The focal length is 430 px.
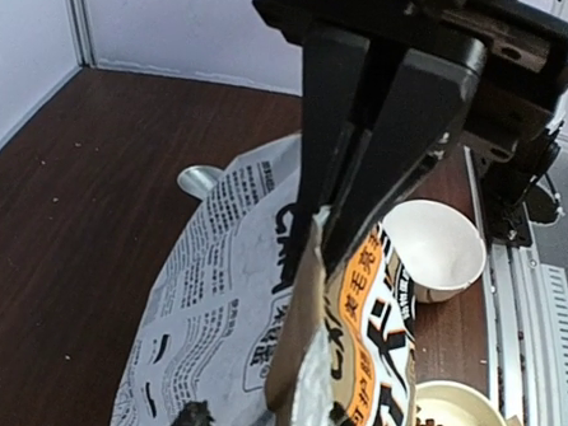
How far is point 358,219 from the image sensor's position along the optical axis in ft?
0.396

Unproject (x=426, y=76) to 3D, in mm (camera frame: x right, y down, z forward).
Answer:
(38, -36, 106)

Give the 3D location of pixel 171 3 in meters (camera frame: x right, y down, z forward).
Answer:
(-0.196, -0.371, 0.677)

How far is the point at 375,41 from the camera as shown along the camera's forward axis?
0.375 ft

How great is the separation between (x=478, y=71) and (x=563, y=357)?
1.458 feet

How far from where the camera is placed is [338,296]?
17.0 centimetres

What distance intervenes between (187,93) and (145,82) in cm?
9.1

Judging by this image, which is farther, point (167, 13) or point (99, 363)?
point (167, 13)

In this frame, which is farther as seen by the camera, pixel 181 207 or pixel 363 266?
pixel 181 207

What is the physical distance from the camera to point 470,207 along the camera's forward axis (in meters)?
0.552

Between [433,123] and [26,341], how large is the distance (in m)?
0.427

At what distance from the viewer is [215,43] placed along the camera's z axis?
0.722 m

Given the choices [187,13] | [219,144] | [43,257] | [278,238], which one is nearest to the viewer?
[278,238]

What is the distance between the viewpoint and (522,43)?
0.103 meters

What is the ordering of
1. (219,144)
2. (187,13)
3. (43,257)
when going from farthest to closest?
(187,13) → (219,144) → (43,257)

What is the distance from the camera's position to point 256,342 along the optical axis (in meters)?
0.152

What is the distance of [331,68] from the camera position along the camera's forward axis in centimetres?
11.6

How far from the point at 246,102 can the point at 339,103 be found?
1.917 feet

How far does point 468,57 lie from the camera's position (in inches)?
4.08

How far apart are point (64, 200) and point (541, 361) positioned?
1.979ft

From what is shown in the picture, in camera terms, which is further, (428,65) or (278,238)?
(278,238)

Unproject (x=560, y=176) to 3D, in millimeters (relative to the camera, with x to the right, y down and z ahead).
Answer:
(465, -58, 617)

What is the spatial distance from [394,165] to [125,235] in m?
0.420
